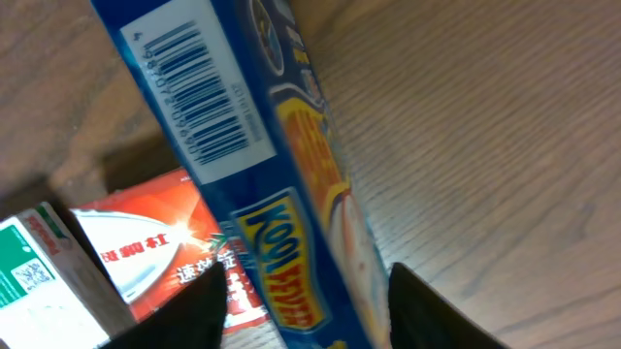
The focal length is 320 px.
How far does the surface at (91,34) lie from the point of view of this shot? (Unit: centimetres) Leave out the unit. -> 14.7
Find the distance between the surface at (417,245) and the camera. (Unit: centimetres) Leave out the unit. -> 18.7
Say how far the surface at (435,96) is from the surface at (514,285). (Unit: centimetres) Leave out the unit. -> 13.4
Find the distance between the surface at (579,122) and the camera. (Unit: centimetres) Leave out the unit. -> 17.4
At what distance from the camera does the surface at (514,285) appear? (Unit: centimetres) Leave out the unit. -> 19.9
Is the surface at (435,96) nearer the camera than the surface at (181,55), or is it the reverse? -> surface at (181,55)
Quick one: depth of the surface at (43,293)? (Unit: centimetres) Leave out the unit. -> 14.9
